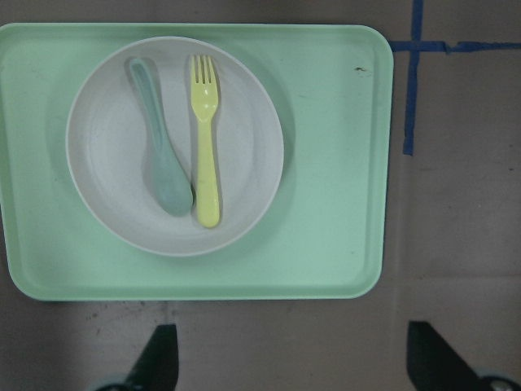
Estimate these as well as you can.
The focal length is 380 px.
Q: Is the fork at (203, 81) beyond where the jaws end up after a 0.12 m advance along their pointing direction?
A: Yes.
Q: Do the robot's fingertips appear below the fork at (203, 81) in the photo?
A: Yes.
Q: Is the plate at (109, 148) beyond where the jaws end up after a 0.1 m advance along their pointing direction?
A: Yes.
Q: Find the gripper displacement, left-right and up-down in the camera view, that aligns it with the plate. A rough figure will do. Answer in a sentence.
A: The move is 0.16 m to the left and 0.08 m up.
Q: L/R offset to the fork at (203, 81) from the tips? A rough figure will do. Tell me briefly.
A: Just about 0.07 m to the left.
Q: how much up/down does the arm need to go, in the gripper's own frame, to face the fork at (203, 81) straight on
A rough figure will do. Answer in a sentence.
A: I'd say 0.15 m up.
